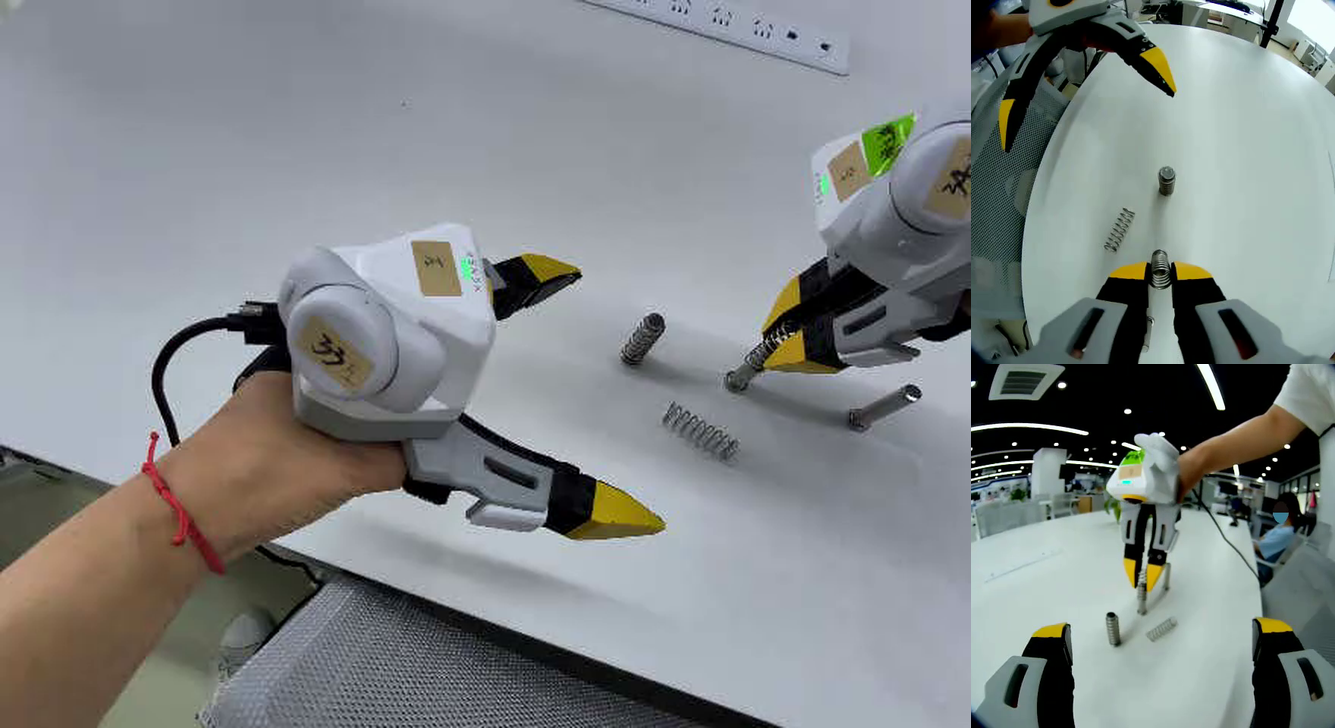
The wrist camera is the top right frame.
Between the spring at pixel (1159, 269) and point (1286, 217), the greater distance from the camera belongs to point (1286, 217).
In this photo, of point (1089, 223) and point (1096, 87), the one closer to the camera is point (1089, 223).
Measured from the camera, point (1078, 295) is 0.15 meters away.
From where the picture was taken, point (1268, 224) is about 0.17 meters away.
The 3D distance between point (1050, 258) and the spring at pixel (1159, 269) comes to 0.17 meters.
The distance between the lens and point (1228, 260) is 0.16 meters.
In camera coordinates, point (1050, 258) has a depth of 0.17 meters.
